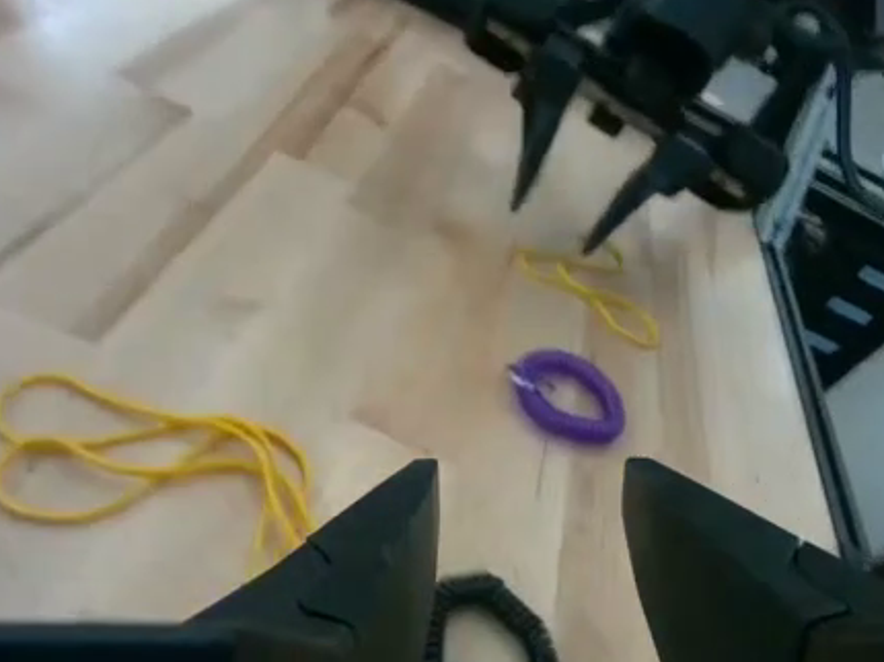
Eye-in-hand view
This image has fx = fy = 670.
Should the gripper move to the right or to the left in order to line up with the purple coil at x=549, y=362?
=> right
Which way in the image, up or down, should the robot move the black coil at x=477, y=593 to put it at the purple coil at x=549, y=362?
=> up
Will moving the gripper forward by 10 inches overshoot the purple coil at x=549, y=362 at the fingertips?
=> yes
